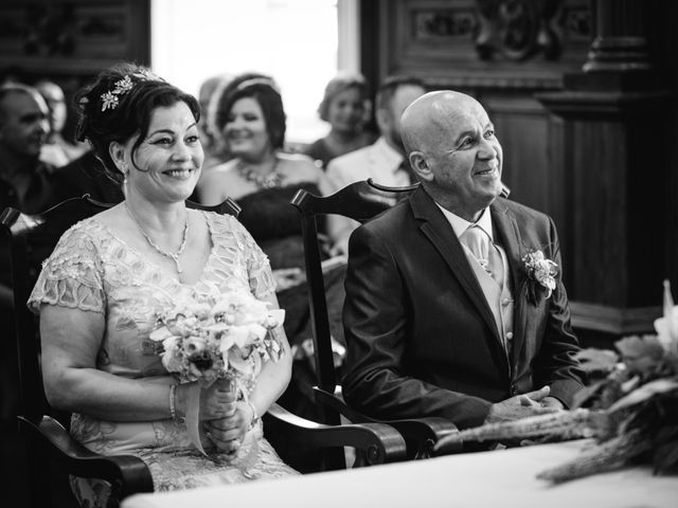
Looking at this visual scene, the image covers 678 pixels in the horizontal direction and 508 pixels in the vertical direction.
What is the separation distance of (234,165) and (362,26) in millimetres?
3157

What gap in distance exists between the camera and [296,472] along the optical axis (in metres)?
2.95

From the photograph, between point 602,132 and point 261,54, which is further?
point 261,54

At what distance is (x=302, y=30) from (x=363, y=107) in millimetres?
2176

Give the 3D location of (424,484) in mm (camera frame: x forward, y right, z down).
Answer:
(2105, 145, 393)

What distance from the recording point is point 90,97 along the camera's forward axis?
299cm

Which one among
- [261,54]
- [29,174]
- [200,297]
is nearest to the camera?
[200,297]

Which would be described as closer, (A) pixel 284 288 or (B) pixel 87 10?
(A) pixel 284 288

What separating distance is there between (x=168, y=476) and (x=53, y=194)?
10.0 feet

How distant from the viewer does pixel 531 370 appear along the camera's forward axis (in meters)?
3.07

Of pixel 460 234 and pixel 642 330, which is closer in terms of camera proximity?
pixel 460 234

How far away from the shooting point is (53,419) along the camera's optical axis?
2908mm

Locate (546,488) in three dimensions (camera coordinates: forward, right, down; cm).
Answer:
(208, 35, 39)

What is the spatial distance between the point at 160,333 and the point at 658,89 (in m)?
3.13

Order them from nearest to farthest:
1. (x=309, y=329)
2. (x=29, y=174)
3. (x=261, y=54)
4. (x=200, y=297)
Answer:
(x=200, y=297), (x=309, y=329), (x=29, y=174), (x=261, y=54)

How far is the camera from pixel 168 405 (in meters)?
2.81

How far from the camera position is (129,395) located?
9.14 ft

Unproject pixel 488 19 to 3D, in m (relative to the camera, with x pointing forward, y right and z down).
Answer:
(7.03, 0.85, -1.33)

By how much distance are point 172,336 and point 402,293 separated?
61cm

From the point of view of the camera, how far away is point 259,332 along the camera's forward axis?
2.62 m

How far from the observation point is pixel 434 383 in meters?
2.98

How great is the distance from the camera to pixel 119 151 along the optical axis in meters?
3.00

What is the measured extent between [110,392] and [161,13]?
7.51 metres
